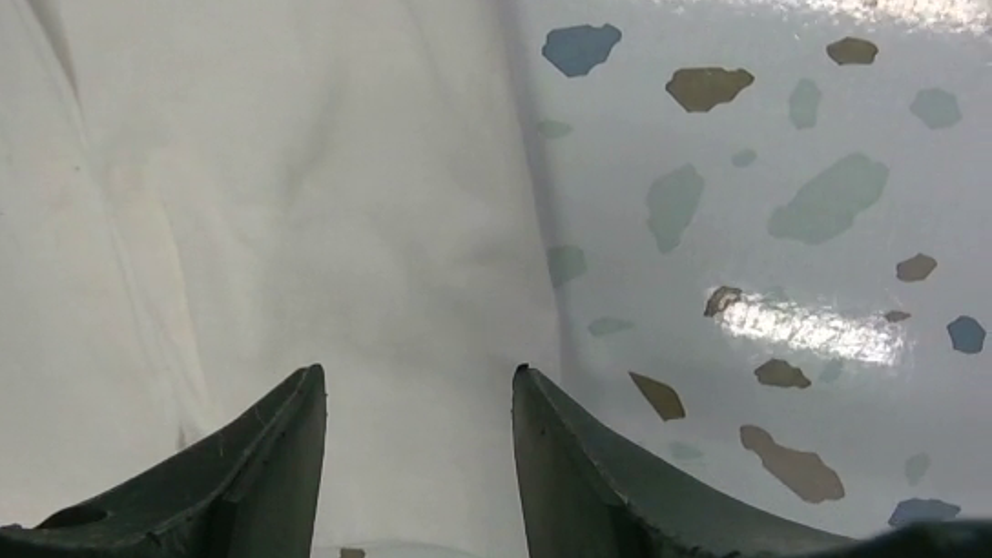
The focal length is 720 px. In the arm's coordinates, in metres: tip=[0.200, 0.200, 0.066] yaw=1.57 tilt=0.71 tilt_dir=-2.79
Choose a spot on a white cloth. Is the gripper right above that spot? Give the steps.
White cloth: pixel (296, 141)
Going straight down, the gripper lands at: (476, 319)
Offset right in the image: about -0.052 m
Offset up in the image: about 0.049 m
Image right, in the arm's axes = (cos(yaw), sin(yaw)) = (cos(1.57), sin(1.57)) = (0.001, 1.000)
Image up, in the arm's axes = (-sin(yaw), cos(yaw)) = (-1.000, 0.001)
Move = offset right * image right + offset up * image up = -0.052 * (0.001, 1.000) + 0.049 * (-1.000, 0.001) = (-0.049, -0.052) m
Target = tip + move = (0.200, 0.200) + (-0.049, -0.052) = (0.151, 0.148) m
Distance to move = sqrt((-0.049)^2 + (-0.052)^2) = 0.071 m
Lined up (within 0.02 m)? 0.071 >= 0.02, so no
